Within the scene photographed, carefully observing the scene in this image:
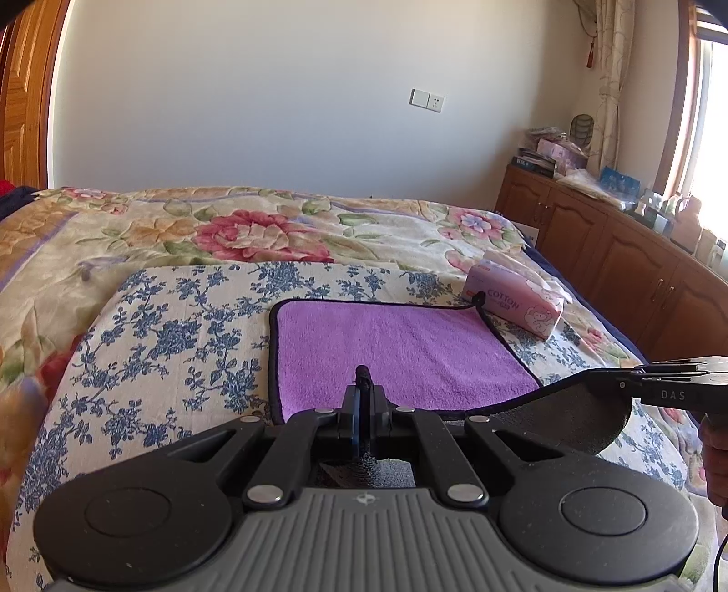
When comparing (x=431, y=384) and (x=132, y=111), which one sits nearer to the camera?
(x=431, y=384)

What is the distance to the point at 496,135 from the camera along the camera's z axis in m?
1.60

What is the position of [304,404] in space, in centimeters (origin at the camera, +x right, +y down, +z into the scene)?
(-5.2, 7.3, 26.9)

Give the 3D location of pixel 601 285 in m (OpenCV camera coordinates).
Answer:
(0.976, -0.125, 1.166)

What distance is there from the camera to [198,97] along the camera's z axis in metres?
1.15

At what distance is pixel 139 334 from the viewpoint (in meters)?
0.30

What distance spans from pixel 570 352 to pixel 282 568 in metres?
0.52

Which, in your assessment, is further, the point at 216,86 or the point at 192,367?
the point at 216,86

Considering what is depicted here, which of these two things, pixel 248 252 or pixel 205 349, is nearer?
pixel 205 349

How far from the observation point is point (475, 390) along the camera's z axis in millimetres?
321

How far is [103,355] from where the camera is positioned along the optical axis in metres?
0.26

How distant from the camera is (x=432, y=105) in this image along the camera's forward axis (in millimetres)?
1444

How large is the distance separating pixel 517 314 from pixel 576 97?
2050 millimetres

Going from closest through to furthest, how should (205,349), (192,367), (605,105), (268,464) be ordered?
(268,464) → (192,367) → (205,349) → (605,105)

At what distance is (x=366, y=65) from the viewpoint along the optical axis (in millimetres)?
1265

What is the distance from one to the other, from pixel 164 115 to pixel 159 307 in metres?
1.39

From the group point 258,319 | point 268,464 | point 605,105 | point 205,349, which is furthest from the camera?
point 605,105

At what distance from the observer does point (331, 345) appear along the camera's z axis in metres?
0.35

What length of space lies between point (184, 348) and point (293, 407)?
13.1 cm

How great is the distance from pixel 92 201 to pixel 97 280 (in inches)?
15.33

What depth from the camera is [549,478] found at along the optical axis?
2.39 inches

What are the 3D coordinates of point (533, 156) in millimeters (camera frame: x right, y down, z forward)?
(914, -875, 1554)

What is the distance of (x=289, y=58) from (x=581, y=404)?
1.63 m
